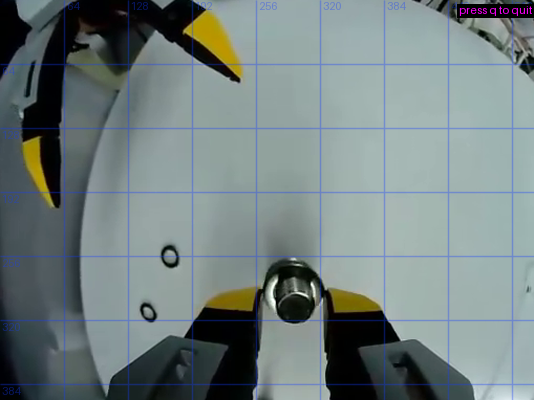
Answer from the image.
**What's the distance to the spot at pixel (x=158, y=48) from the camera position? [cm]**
About 20.8 cm.

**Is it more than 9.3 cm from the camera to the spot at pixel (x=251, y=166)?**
Yes

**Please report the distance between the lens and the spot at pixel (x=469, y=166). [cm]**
Maybe 16.0 cm.

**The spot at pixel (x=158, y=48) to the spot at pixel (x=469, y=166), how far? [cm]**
That's roughly 38.9 cm.

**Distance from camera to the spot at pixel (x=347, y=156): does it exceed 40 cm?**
No

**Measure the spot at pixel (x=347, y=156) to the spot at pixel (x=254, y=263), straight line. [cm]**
approx 11.2 cm

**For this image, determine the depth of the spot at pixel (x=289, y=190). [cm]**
Close to 16.9 cm.

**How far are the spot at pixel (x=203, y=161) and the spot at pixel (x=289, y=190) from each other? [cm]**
approx 7.5 cm

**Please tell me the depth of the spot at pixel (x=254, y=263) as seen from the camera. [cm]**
The spot at pixel (x=254, y=263) sits about 16.3 cm away.

